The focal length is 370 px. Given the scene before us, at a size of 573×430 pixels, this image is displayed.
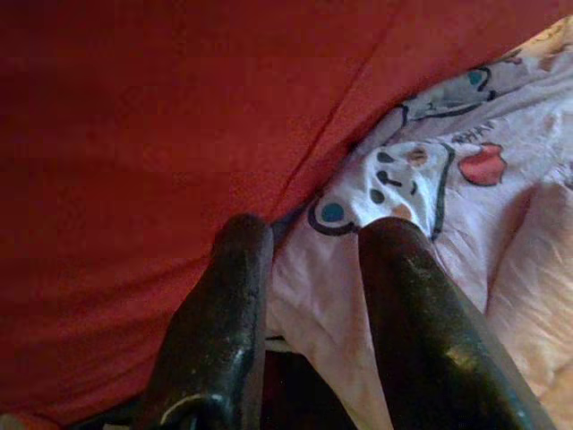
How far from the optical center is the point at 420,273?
0.225 feet

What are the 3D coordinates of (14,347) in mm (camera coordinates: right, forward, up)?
(-161, 209, -78)

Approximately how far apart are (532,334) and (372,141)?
0.33 meters

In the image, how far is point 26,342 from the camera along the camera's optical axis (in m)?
0.21

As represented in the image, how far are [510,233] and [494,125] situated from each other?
0.16 m

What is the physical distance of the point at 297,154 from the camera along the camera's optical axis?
21.3 centimetres

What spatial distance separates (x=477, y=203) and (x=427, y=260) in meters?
0.39

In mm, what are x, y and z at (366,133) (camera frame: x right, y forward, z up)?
(118, 545, 124)

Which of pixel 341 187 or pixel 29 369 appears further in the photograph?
pixel 341 187

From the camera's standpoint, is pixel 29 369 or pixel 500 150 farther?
pixel 500 150

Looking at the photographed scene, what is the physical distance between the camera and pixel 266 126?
0.17 m

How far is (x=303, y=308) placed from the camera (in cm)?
36.8

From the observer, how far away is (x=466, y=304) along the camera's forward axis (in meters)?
0.06

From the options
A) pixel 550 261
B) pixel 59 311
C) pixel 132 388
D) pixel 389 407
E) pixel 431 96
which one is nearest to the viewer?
pixel 389 407

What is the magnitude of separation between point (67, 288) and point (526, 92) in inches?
25.95

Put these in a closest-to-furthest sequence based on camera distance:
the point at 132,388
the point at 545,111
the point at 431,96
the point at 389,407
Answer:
the point at 389,407
the point at 132,388
the point at 545,111
the point at 431,96

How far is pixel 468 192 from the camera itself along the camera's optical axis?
16.60 inches

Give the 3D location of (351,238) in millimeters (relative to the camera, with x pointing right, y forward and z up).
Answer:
(65, 376, -26)

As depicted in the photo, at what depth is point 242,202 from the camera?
0.22 metres

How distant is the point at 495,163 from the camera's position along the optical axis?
17.21 inches

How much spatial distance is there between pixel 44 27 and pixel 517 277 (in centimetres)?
38.1

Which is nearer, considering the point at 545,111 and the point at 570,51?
the point at 545,111

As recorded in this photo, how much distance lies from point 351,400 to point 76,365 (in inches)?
9.47
